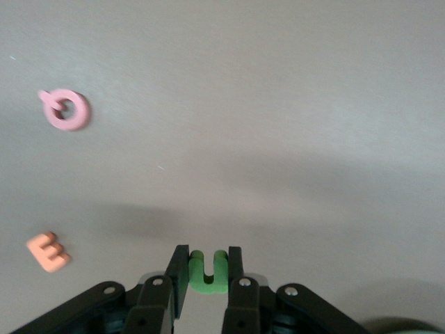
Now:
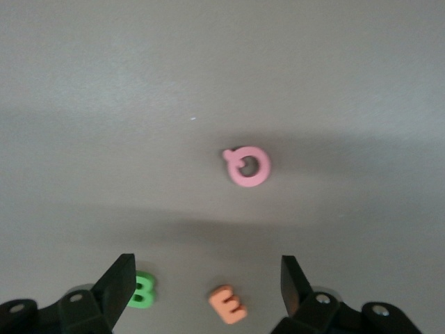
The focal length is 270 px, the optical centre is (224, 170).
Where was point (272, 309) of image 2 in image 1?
[95, 259]
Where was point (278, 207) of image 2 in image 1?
[99, 154]
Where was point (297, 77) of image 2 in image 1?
[116, 27]
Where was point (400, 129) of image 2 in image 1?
[215, 86]
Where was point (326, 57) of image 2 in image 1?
[144, 10]
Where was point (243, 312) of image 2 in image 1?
[63, 259]
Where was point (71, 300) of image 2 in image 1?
on the gripper
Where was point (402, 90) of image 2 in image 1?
[216, 50]
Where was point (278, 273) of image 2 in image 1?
[100, 222]
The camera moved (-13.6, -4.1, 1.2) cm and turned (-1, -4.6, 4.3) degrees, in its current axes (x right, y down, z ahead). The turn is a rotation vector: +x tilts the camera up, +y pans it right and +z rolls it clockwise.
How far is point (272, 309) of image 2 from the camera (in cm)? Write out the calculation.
In image 1: (95, 259)
Lens distortion: small
With the camera's turn undone = (95, 259) rotated by (1, 4.6, -4.3) degrees = (128, 259)
Parallax in x = 128 - 272 = -144 px
Pixels from centre = 128 - 224 = -96 px
Depth = (focal length · move right - pixels from centre · move ahead) / parallax = (270 · (-13.6) - (-96) · 1.2) / (-144) = (-3672 - (-115.2)) / (-144) = -3556.8 / (-144) = 24.7 cm
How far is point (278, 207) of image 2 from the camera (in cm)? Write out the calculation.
In image 1: (99, 154)
Lens distortion: small
With the camera's turn undone = (99, 154) rotated by (1, 4.6, -4.3) degrees = (123, 158)
Parallax in x = 123 - 278 = -155 px
Pixels from centre = 123 - 224 = -101 px
Depth = (focal length · move right - pixels from centre · move ahead) / parallax = (270 · (-13.6) - (-101) · 1.2) / (-155) = (-3672 - (-121.2)) / (-155) = -3550.8 / (-155) = 22.9 cm
